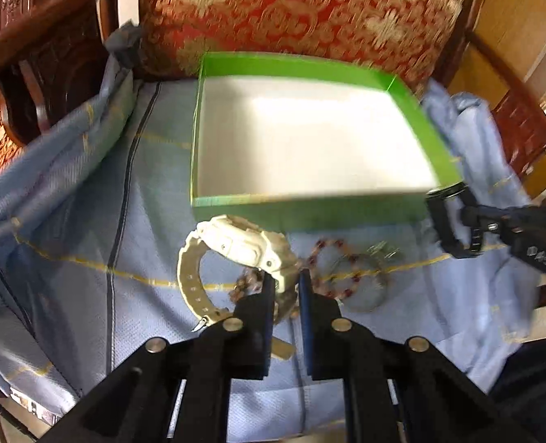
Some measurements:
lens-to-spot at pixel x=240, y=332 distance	3.0 inches
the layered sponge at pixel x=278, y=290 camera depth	Not in the image
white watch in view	True
